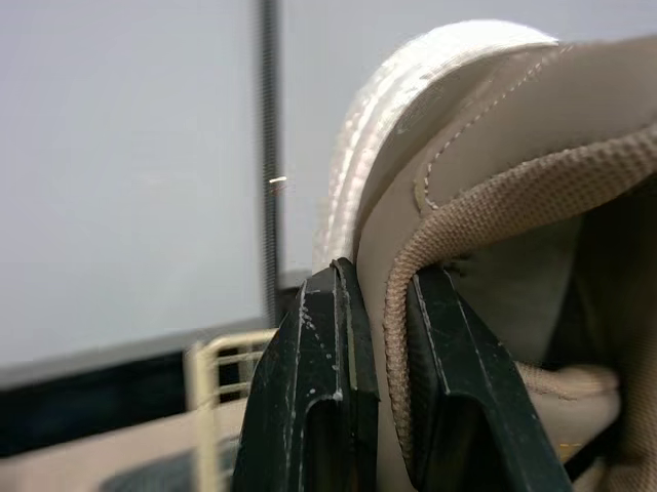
What's the spatial distance between the point at (617, 351) and the point at (499, 53) (inches)?
Answer: Around 3 inches
Guess how far the point at (617, 351) is from the lens. Report lengths in inches.
Answer: Around 4 inches
What's the depth to the point at (258, 245) (inches)?
Answer: Around 26 inches
If I'm looking through this camera, how far away is the point at (589, 439) (inches)?
Answer: Around 3 inches
How far does the point at (499, 53) lie from the point of view of this shot (inches)?
Answer: Around 4 inches
